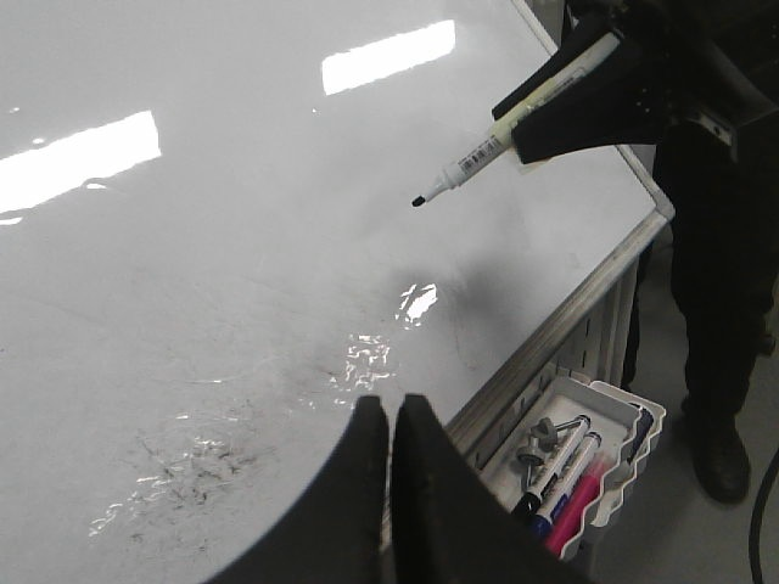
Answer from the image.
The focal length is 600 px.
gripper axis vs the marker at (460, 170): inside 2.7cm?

no

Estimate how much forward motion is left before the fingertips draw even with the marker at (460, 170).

22.1cm

